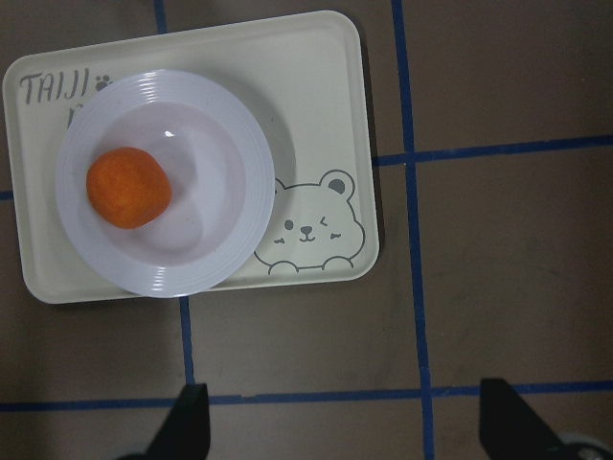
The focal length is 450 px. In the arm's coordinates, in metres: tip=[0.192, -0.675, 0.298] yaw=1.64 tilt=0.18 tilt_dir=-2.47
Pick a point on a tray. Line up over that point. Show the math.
Tray: at (292, 67)
Going straight down, the gripper lands at: (351, 297)
Offset right in the image ≈ -0.053 m
Offset up in the image ≈ 0.231 m
Image right, in the arm's axes = (cos(yaw), sin(yaw)) = (cos(1.64), sin(1.64)) = (-0.069, 0.998)
Image up, in the arm's axes = (-sin(yaw), cos(yaw)) = (-0.998, -0.069)
Move = offset right * image right + offset up * image up = -0.053 * (-0.069, 0.998) + 0.231 * (-0.998, -0.069) = (-0.227, -0.069) m
Target = tip + move = (0.192, -0.675) + (-0.227, -0.069) = (-0.035, -0.744) m
Length of the move = sqrt((-0.227)^2 + (-0.069)^2) = 0.237 m
Lined up before the move (within 0.02 m)? 0.237 >= 0.02, so no
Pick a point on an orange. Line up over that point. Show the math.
Orange: at (128, 186)
Going straight down, the gripper lands at: (351, 297)
Offset right in the image ≈ -0.196 m
Offset up in the image ≈ 0.109 m
Image right, in the arm's axes = (cos(yaw), sin(yaw)) = (cos(1.64), sin(1.64)) = (-0.069, 0.998)
Image up, in the arm's axes = (-sin(yaw), cos(yaw)) = (-0.998, -0.069)
Move = offset right * image right + offset up * image up = -0.196 * (-0.069, 0.998) + 0.109 * (-0.998, -0.069) = (-0.095, -0.203) m
Target = tip + move = (0.192, -0.675) + (-0.095, -0.203) = (0.097, -0.878) m
Length of the move = sqrt((-0.095)^2 + (-0.203)^2) = 0.224 m
Lined up before the move (within 0.02 m)? 0.224 >= 0.02, so no
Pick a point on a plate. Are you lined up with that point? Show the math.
Plate: at (177, 115)
Going straight down, the gripper lands at: (351, 297)
Offset right in the image ≈ -0.171 m
Offset up in the image ≈ 0.187 m
Image right, in the arm's axes = (cos(yaw), sin(yaw)) = (cos(1.64), sin(1.64)) = (-0.069, 0.998)
Image up, in the arm's axes = (-sin(yaw), cos(yaw)) = (-0.998, -0.069)
Move = offset right * image right + offset up * image up = -0.171 * (-0.069, 0.998) + 0.187 * (-0.998, -0.069) = (-0.175, -0.184) m
Target = tip + move = (0.192, -0.675) + (-0.175, -0.184) = (0.017, -0.859) m
Length of the move = sqrt((-0.175)^2 + (-0.184)^2) = 0.254 m
Lined up (within 0.02 m)? 0.254 >= 0.02, so no
